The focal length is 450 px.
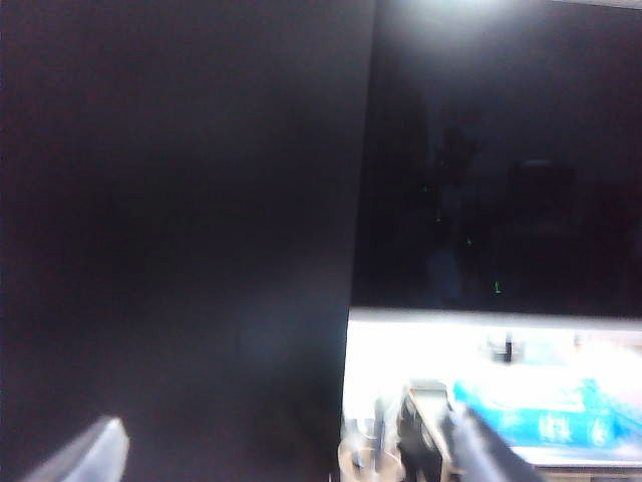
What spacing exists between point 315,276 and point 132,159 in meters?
0.223

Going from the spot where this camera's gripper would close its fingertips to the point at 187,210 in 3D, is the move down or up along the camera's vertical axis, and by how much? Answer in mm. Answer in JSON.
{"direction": "up", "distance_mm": 71}

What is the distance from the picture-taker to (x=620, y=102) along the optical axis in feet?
1.799

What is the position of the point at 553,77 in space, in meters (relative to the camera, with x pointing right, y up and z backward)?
(0.264, 0.194, -0.541)

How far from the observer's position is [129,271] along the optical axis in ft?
1.536

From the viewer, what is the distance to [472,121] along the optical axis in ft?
1.783

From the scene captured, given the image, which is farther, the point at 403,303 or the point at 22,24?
the point at 403,303

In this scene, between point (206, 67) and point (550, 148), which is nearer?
point (206, 67)

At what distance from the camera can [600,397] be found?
57.9 centimetres

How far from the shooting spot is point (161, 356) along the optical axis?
477mm

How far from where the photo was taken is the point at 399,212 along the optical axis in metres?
0.553

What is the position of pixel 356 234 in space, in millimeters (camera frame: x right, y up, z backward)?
(32, 9, -544)

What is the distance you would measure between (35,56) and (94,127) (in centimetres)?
8.5

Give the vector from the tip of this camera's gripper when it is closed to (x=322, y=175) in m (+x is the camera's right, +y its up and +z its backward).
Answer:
(0.002, 0.110, -0.394)

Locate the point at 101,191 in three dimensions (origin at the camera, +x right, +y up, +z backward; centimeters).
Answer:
(-22.9, 5.1, -46.0)

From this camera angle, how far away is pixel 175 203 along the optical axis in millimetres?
468

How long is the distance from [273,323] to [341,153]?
0.199m

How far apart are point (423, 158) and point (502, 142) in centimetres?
9.6

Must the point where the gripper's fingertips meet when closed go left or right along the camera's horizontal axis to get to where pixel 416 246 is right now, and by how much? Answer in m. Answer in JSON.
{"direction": "right", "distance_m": 0.117}

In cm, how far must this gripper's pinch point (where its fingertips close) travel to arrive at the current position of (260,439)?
44.8

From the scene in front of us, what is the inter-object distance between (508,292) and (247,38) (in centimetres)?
42.3

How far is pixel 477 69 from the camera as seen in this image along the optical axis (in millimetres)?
536

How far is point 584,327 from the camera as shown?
1.915ft

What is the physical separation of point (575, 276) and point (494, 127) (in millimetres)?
215
